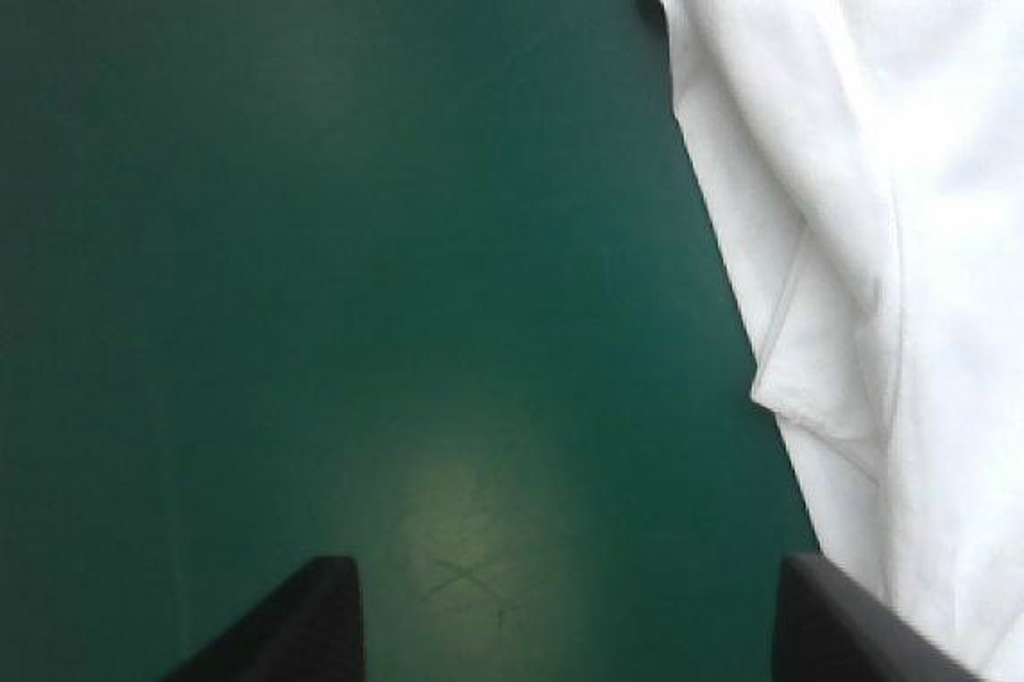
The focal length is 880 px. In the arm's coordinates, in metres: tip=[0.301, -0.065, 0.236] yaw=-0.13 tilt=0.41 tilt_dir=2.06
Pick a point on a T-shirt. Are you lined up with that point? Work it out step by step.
T-shirt: pixel (921, 170)
Where the gripper would land: (696, 469)
Gap right in the picture ≈ 0.065 m
Gap up in the picture ≈ 0.085 m
Picture right, in the arm's axes = (cos(yaw), sin(yaw)) = (cos(-0.13), sin(-0.13)) = (0.992, -0.130)
Picture up, in the arm's axes = (-sin(yaw), cos(yaw)) = (0.130, 0.992)
Move = gap right * picture right + gap up * picture up = 0.065 * (0.992, -0.130) + 0.085 * (0.130, 0.992) = (0.076, 0.076) m
Target = tip + move = (0.301, -0.065) + (0.076, 0.076) = (0.377, 0.011) m
Length of the move = sqrt(0.076^2 + 0.076^2) = 0.107 m
Lined up (within 0.02 m)? 0.107 >= 0.02, so no
